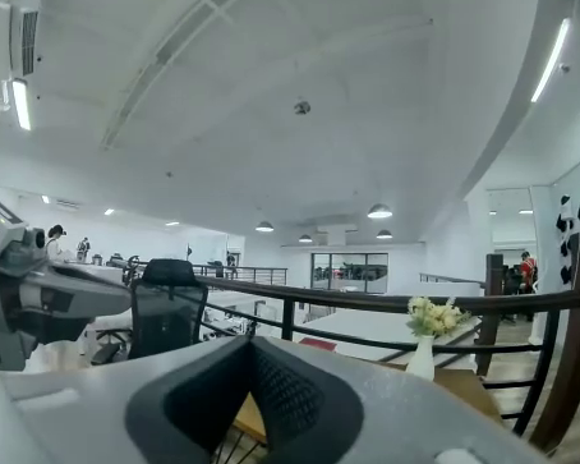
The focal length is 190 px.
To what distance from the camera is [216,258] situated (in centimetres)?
580.7

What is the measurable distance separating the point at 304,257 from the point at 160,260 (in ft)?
20.84

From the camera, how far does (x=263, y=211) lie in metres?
5.83

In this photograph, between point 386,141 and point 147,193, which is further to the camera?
point 147,193

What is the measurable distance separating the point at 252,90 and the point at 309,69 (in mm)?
838

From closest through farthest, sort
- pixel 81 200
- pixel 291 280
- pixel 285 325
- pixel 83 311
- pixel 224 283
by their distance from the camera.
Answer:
pixel 83 311
pixel 285 325
pixel 224 283
pixel 81 200
pixel 291 280

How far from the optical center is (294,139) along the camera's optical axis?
3365 millimetres

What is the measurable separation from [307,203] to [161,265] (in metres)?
4.74

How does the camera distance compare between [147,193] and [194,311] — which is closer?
[194,311]

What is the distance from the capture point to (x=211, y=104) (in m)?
2.52

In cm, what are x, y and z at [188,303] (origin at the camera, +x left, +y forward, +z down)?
(64.3, 107.2, 46.4)

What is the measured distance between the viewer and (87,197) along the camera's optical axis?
3045mm

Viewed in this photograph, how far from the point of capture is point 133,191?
3579mm

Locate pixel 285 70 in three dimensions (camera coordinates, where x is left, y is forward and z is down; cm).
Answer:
(-2.9, 215.0, -210.1)

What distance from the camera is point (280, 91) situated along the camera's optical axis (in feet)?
8.03

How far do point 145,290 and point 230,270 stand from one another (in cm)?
514.9

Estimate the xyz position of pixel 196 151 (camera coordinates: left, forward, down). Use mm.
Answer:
(1825, 3424, -1660)

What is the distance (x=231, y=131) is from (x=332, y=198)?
122.54 inches

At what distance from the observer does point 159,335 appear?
0.90 m

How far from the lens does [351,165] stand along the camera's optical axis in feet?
12.87

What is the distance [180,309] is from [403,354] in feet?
7.59

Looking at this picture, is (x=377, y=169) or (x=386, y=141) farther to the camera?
(x=377, y=169)

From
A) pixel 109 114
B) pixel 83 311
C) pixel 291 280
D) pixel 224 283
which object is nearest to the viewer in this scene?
pixel 83 311
